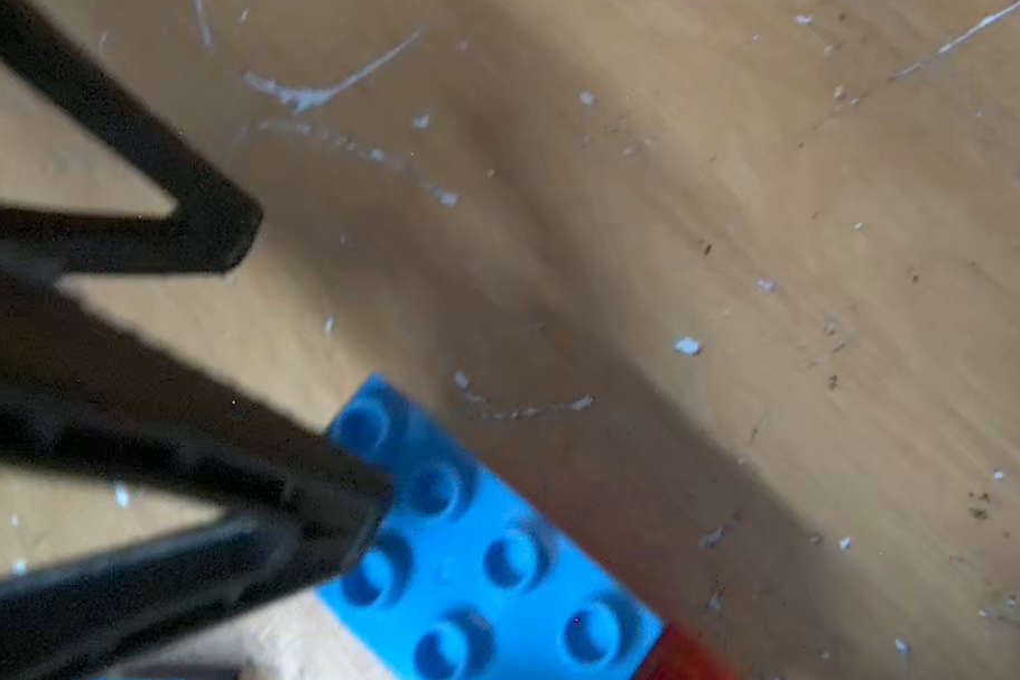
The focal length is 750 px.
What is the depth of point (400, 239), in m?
0.204
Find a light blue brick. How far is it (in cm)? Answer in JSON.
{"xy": [474, 597], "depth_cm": 11.2}
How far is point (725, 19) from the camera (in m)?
0.211
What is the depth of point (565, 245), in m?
0.197
